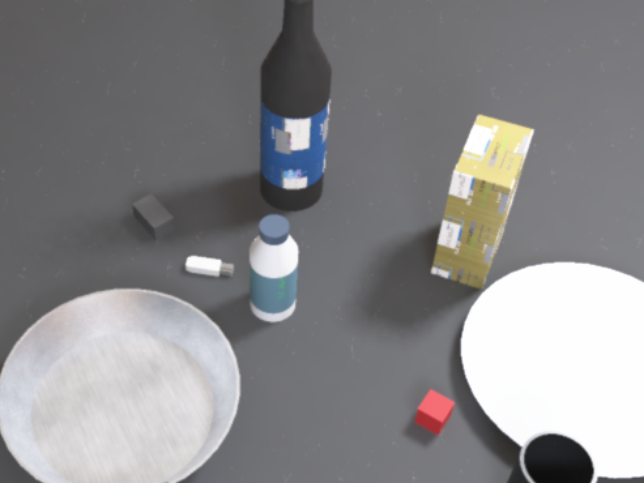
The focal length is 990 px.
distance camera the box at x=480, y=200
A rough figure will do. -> 102 centimetres
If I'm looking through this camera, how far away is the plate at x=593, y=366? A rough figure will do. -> 106 centimetres
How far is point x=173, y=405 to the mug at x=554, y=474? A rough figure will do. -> 37 centimetres
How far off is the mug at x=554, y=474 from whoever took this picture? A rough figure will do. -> 95 centimetres
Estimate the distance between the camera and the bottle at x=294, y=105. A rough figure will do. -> 105 centimetres
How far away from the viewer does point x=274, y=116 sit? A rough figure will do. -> 107 centimetres
